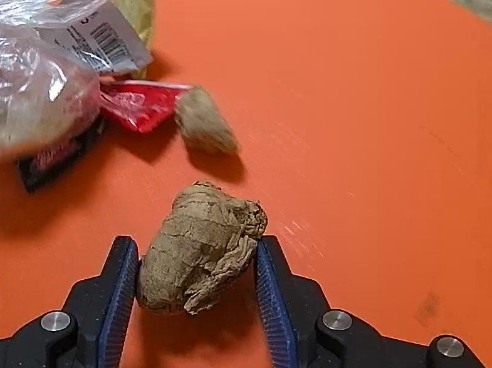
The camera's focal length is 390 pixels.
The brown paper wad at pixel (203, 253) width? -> Approx. 1.1 inches
